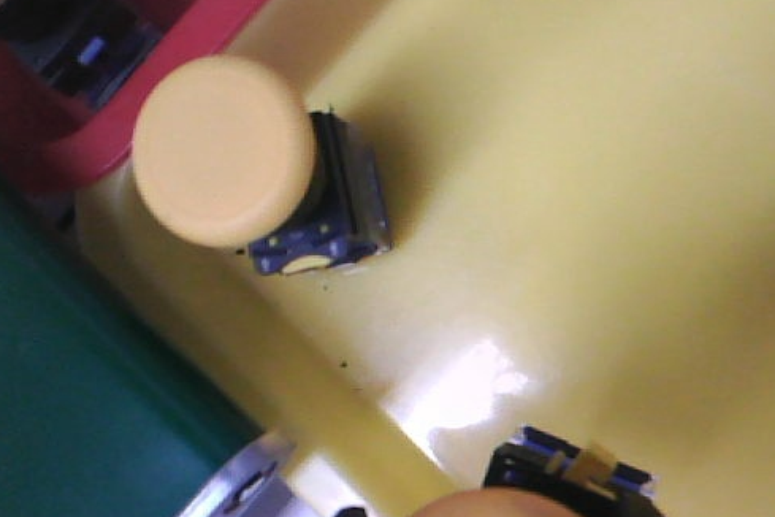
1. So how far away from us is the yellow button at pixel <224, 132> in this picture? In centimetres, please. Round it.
16
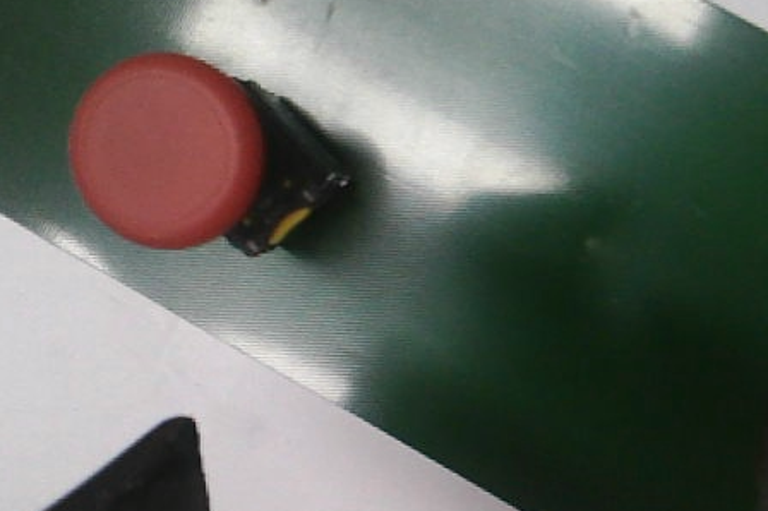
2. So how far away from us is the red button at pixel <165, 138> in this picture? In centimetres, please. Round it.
17
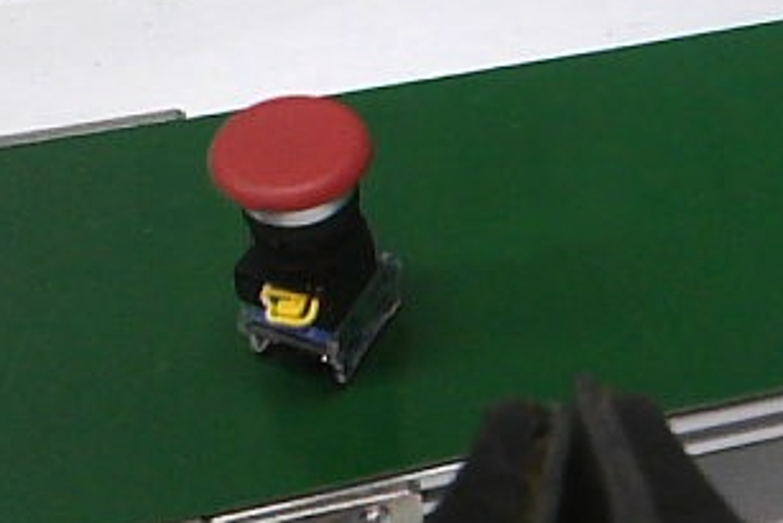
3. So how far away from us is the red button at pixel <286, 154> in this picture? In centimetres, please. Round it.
30
